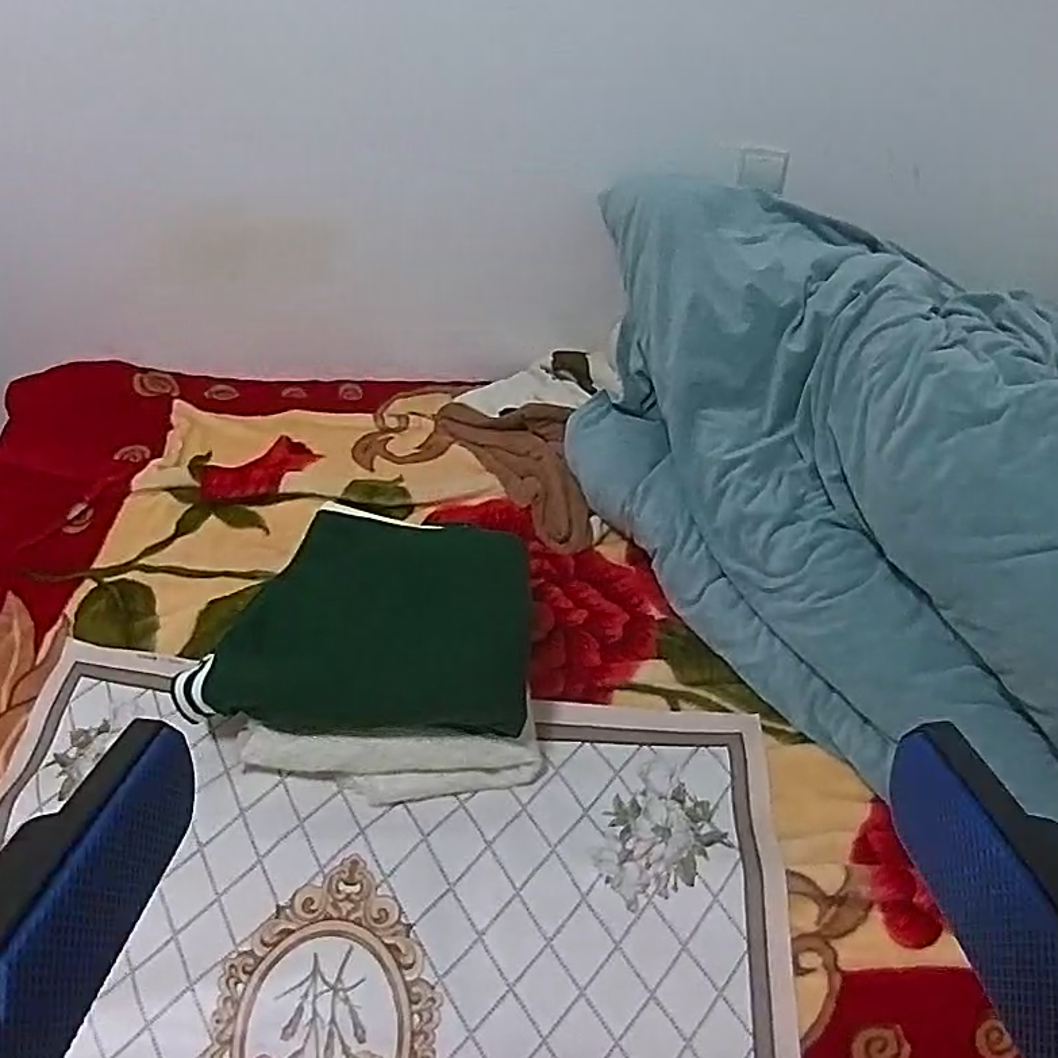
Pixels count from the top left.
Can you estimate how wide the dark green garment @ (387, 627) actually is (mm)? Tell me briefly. The true width of the dark green garment @ (387, 627) is 284mm.
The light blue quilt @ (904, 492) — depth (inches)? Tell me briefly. The light blue quilt @ (904, 492) lies at roughly 31in from the camera.
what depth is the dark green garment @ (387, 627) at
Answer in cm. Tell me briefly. Measured from the camera, the dark green garment @ (387, 627) is 77cm away.
